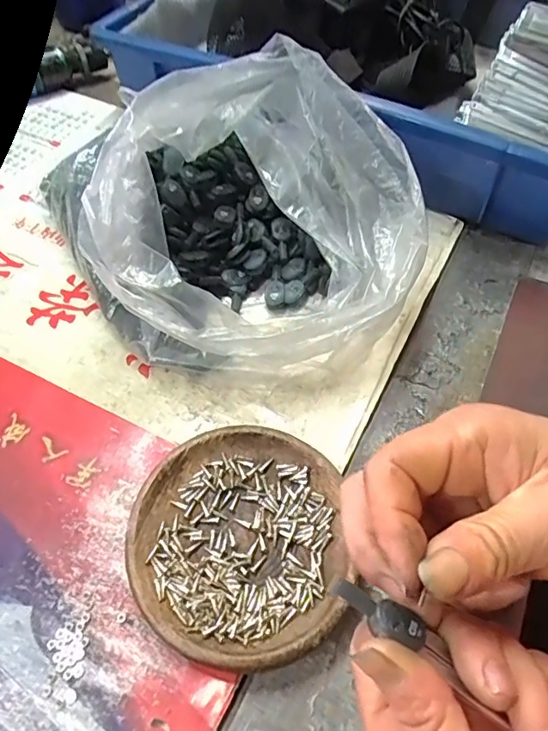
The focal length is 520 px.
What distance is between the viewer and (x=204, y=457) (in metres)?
0.288

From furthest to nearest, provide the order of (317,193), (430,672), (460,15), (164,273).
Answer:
(460,15), (317,193), (164,273), (430,672)

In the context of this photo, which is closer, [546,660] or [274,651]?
[546,660]

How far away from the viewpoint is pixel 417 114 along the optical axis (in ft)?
1.183

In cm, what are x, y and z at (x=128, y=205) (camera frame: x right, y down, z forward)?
(-8.5, -9.3, 30.5)

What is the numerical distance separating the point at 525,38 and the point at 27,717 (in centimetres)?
54.5

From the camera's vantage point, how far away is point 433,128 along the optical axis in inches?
14.07

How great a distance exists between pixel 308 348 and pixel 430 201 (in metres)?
0.189

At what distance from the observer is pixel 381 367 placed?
32.9 cm

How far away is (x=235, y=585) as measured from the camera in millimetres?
253

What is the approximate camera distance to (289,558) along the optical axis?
0.851 feet

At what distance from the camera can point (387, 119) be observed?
37.2 cm

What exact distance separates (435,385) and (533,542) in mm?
163

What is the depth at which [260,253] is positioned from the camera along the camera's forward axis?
0.364 meters

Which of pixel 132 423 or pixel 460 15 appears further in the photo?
pixel 460 15

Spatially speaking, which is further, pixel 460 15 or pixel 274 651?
pixel 460 15

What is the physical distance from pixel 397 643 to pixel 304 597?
7.6 centimetres

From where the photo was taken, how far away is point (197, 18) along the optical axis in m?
0.523

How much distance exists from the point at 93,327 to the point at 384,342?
0.196 metres

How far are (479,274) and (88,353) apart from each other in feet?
0.917

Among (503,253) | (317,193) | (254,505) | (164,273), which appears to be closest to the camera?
(254,505)

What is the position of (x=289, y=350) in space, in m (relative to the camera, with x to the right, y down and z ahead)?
(0.009, -0.009, 0.306)

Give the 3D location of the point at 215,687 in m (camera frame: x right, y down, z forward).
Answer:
(-0.026, 0.144, 0.235)
